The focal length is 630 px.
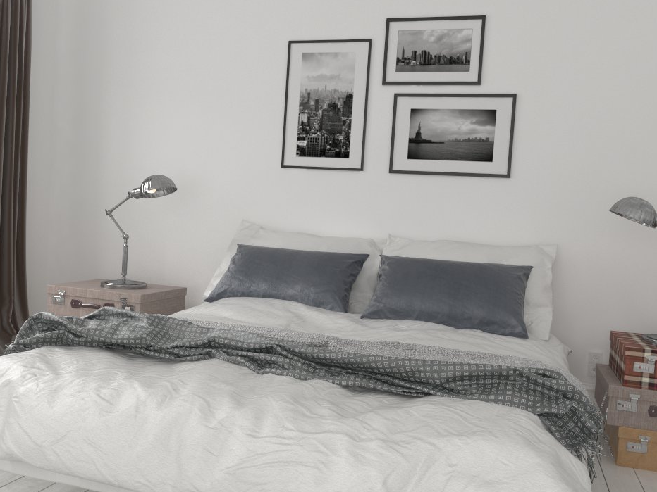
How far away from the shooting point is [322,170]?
13.1 ft

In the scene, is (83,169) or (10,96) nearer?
(10,96)

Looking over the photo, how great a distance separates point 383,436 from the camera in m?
1.59

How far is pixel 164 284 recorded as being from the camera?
14.2ft

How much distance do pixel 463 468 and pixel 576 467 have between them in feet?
1.03

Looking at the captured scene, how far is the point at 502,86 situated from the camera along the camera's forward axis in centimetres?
365

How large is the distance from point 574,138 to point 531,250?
0.70 meters

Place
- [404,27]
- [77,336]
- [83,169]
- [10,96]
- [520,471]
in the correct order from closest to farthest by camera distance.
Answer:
1. [520,471]
2. [77,336]
3. [404,27]
4. [10,96]
5. [83,169]

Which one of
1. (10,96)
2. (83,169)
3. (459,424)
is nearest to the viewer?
(459,424)

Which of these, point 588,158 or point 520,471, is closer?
point 520,471

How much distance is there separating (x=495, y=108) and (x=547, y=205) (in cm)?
64

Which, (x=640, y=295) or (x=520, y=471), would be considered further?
(x=640, y=295)

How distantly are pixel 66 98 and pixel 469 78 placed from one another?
9.34 feet

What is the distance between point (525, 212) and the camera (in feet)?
11.9

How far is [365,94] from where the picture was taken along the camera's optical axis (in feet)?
12.7

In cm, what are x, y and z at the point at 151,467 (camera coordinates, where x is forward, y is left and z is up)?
(167, 47, -59)

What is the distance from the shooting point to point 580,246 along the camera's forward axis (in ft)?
11.6

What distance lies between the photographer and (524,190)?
11.9ft

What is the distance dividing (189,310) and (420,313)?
1196 mm

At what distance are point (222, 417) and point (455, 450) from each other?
626 millimetres

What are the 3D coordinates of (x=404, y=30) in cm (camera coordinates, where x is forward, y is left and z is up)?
(381, -46, 131)

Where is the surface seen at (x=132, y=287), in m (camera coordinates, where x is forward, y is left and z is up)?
(3.77, 1.18, -0.25)

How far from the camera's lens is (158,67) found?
4.32 m
